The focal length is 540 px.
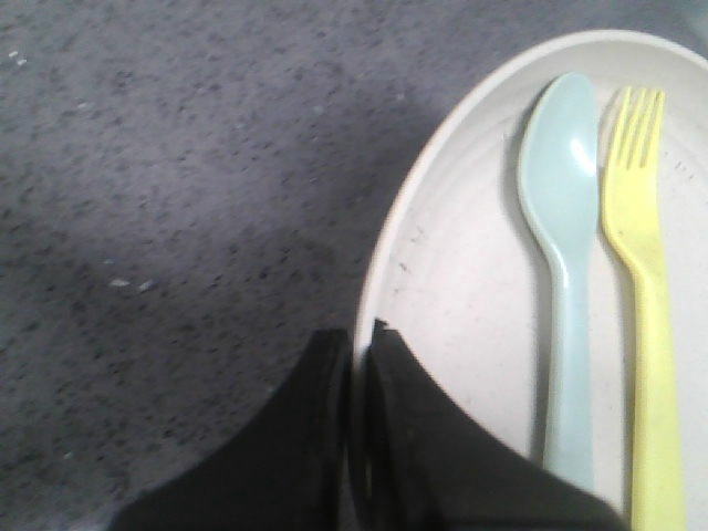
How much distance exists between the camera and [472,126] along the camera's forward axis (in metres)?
0.15

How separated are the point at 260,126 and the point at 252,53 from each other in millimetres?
33

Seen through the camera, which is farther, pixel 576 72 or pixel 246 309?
pixel 246 309

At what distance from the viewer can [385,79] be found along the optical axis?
27.2 cm

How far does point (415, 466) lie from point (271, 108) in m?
0.19

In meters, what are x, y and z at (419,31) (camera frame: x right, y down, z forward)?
(0.035, -0.113, 0.293)

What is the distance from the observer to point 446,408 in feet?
0.28

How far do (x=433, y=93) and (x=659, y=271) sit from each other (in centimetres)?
15.0

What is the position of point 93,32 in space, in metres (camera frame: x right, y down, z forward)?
(-0.094, -0.075, 0.197)

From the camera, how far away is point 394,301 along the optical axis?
0.14 metres

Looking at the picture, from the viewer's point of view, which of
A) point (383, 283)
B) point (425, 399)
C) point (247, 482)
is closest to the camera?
point (247, 482)

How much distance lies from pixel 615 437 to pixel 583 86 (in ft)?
0.38

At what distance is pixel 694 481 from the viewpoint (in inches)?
7.46

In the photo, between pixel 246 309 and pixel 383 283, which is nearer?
pixel 383 283

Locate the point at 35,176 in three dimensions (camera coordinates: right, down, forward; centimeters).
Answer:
(-10.3, -2.1, 17.7)

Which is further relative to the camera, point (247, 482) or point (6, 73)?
point (6, 73)

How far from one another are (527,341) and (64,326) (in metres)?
0.14

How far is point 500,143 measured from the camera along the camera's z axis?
0.17m

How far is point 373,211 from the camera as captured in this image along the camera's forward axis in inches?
9.84

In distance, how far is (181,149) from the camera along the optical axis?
20.6 centimetres

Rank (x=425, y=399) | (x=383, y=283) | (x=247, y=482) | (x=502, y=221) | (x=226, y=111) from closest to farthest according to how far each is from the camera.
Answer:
(x=247, y=482), (x=425, y=399), (x=383, y=283), (x=502, y=221), (x=226, y=111)

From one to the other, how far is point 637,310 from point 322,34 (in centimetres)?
17.8

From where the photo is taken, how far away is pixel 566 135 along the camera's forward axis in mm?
168
